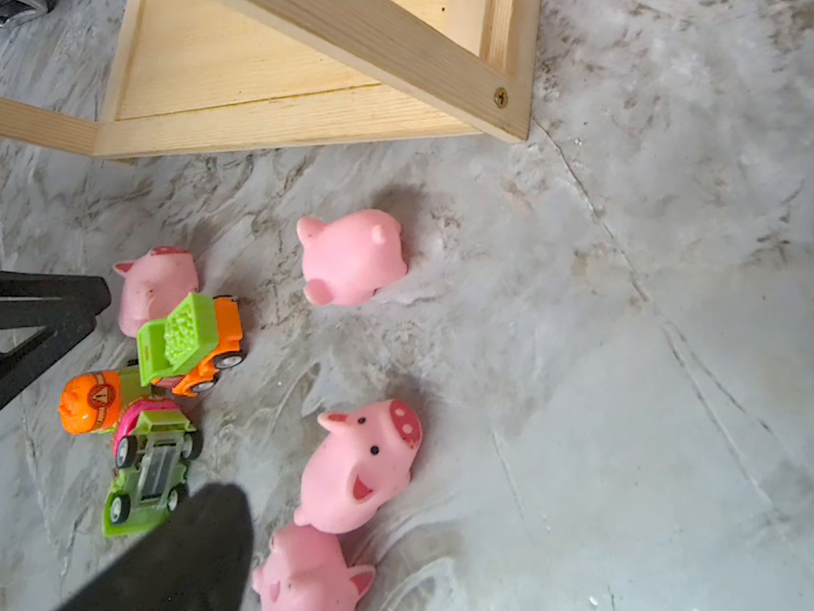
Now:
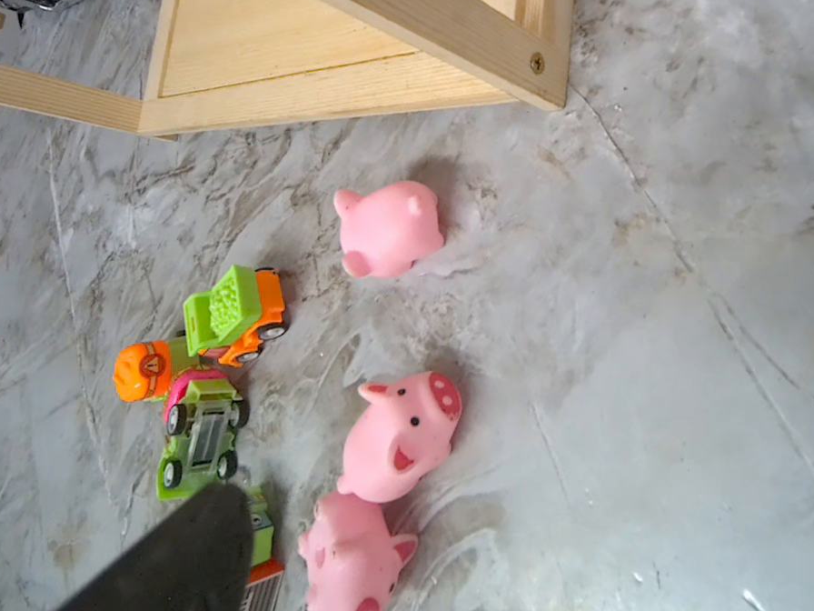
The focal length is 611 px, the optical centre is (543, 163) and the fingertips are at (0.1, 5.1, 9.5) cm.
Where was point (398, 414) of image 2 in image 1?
[358, 442]
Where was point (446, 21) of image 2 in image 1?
[412, 57]
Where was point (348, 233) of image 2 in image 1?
[310, 260]
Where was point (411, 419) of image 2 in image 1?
[370, 448]
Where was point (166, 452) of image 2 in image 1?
[114, 486]
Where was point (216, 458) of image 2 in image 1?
[166, 492]
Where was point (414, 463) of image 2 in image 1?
[373, 492]
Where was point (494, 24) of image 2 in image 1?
[459, 60]
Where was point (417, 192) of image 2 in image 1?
[381, 220]
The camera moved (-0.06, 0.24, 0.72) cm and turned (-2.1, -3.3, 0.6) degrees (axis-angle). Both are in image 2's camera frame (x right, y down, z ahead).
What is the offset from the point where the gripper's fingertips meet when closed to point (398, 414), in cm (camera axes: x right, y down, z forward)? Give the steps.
Match in image 1: (358, 442)
Lens distortion: small
With the camera's turn undone = (358, 442) rotated by (2.1, 3.3, -0.6) degrees = (401, 413)
Disparity in x = 401 - 398 = 3 px, too small to triangulate
Depth: about 20.8 cm
Right of the camera: about -4.9 cm
Down from the camera: about 8.0 cm
From the fingertips = (right, down, depth) - fingertips = (-4.9, 8.0, 20.8) - (0.1, 5.1, 9.5) = (-5.0, 2.9, 11.3) cm
Between the fingers? no
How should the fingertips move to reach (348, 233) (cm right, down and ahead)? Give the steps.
Match in image 1: (310, 260)
Lens distortion: small
With the camera's turn undone = (310, 260) rotated by (2.1, 3.3, -0.6) degrees = (351, 238)
Disparity in y = 238 - 233 = 5 px, too small to triangulate
Depth: about 23.7 cm
Right of the camera: about -7.5 cm
Down from the camera: about 2.5 cm
From the fingertips = (right, down, depth) - fingertips = (-7.5, 2.5, 23.7) - (0.1, 5.1, 9.5) = (-7.6, -2.6, 14.2) cm
Between the fingers? no
